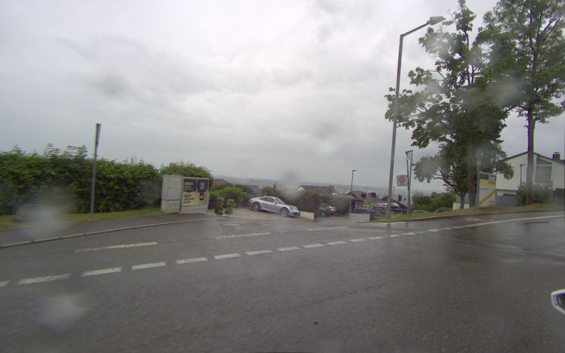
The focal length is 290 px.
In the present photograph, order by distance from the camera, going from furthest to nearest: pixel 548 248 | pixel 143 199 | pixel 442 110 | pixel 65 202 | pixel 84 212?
pixel 442 110
pixel 143 199
pixel 65 202
pixel 84 212
pixel 548 248

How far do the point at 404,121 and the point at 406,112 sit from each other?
7.16 ft

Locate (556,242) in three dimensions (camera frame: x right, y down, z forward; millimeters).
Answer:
(6813, 1543, 7272)

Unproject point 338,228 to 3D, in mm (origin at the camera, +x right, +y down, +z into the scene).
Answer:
(1576, 1403, 8540)

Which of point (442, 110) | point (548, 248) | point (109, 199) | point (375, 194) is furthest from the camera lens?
point (375, 194)

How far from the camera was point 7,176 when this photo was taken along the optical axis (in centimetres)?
988

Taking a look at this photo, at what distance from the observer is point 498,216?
38.3 feet

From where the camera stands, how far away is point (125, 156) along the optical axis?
12555mm

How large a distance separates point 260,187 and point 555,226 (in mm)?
20769

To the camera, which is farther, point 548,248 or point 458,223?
point 458,223

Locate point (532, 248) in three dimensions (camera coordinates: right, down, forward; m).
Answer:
(5.58, 1.52, 6.52)

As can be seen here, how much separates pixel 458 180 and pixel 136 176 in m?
31.9

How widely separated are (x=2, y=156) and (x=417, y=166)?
109ft

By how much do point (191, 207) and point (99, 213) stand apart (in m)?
3.98

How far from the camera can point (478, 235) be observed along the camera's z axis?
7.99 metres

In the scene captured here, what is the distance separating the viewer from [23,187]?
10.3 meters

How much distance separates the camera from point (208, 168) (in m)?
15.4

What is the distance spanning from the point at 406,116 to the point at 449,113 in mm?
3020

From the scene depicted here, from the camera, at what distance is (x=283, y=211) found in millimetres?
22711

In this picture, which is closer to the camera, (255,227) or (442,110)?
(255,227)

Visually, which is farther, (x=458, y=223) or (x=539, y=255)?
(x=458, y=223)

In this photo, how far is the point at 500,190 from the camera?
41665mm

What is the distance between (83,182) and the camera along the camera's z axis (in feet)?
36.6
